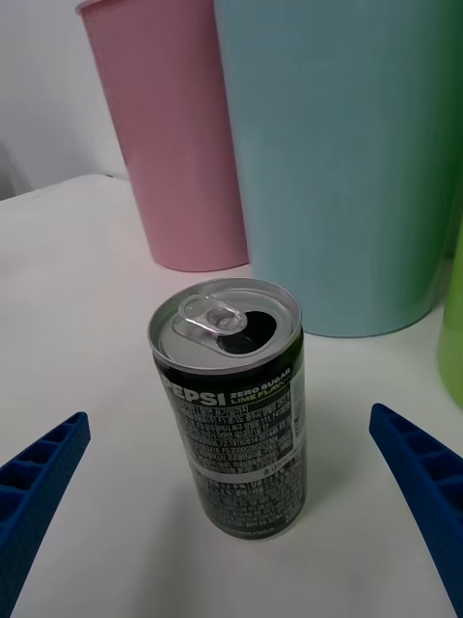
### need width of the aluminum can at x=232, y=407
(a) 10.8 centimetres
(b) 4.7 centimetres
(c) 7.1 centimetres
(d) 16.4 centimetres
b

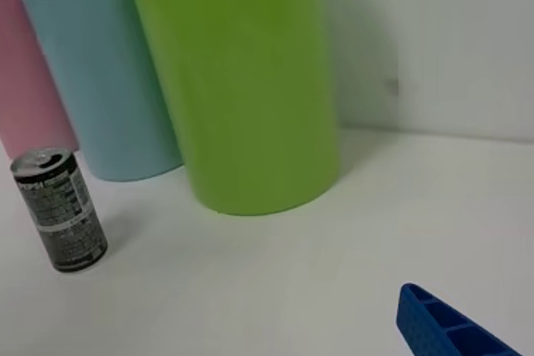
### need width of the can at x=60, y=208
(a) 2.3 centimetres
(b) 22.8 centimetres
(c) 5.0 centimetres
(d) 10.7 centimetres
c

